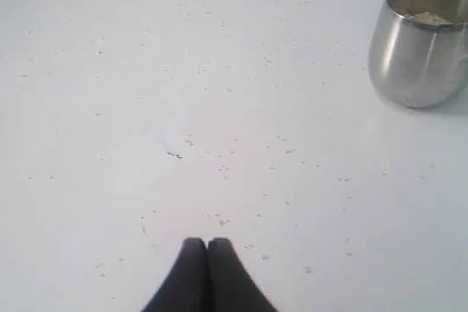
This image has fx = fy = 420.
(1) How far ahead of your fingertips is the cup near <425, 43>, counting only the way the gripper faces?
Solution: ~18.8 cm
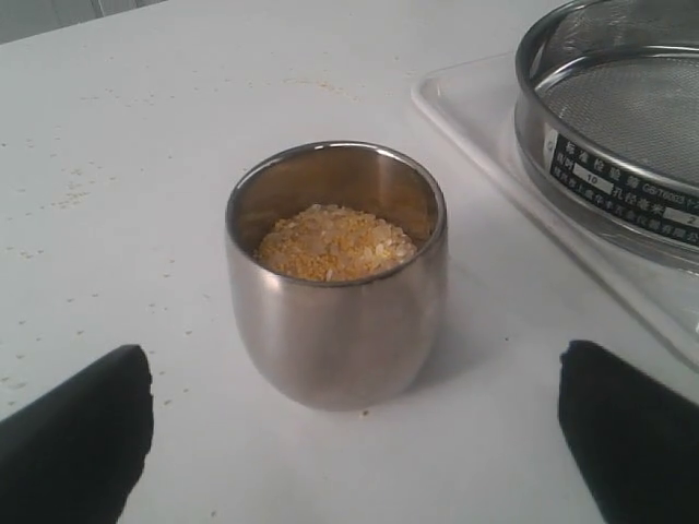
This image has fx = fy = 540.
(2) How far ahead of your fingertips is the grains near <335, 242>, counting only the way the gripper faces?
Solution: ~7.6 cm
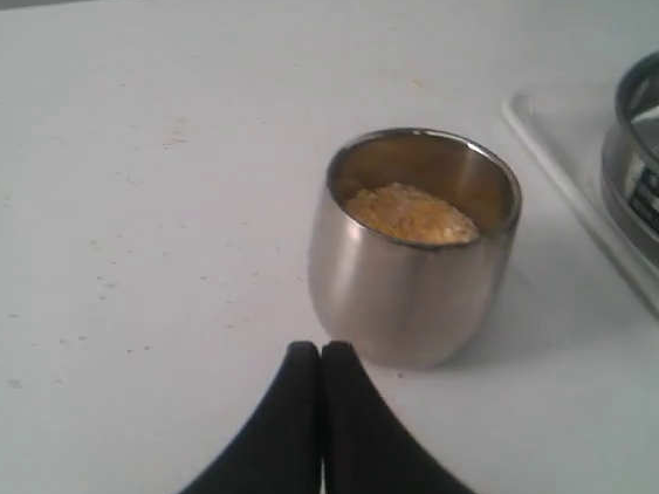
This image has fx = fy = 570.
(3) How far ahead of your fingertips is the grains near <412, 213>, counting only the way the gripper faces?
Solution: ~11.3 cm
